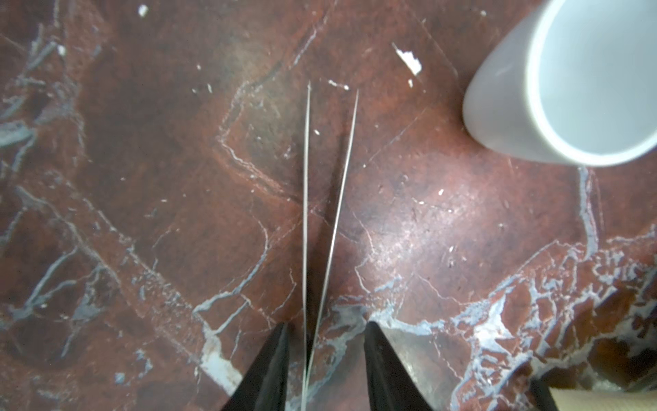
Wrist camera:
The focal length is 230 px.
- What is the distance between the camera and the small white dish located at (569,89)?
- About 7.4 cm.
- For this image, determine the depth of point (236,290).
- About 9.4 cm from the camera.
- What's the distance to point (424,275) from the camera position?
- Its depth is about 10.0 cm.
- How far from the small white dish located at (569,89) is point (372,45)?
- Best guess: 6.6 cm.
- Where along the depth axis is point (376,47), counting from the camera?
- That's 8.7 cm.
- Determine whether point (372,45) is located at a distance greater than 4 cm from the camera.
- Yes.
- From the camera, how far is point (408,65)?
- 8.9 cm.
